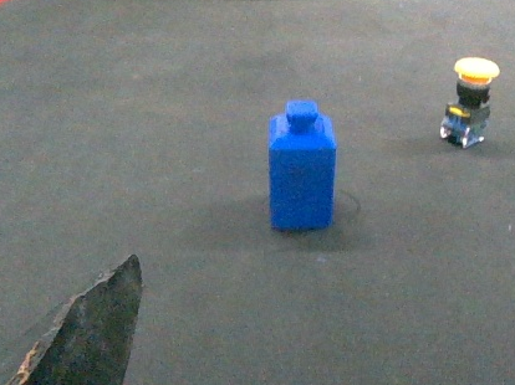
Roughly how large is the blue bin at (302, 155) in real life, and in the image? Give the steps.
Real size ≈ 9.6 cm
Edges: (302, 101), (302, 229)
Size in the image = 229 - 101 = 128 px
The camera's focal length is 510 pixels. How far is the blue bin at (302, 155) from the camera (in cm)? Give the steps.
Distance = focal length × real size / size in the image = 510 × 9.6 / 128 = 38.2 cm
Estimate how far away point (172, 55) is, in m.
0.724
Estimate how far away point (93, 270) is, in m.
0.344
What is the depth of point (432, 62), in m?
0.726
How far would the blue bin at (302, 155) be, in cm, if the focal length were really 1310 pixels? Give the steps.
Distance = focal length × real size / size in the image = 1310 × 9.6 / 128 = 98.2 cm
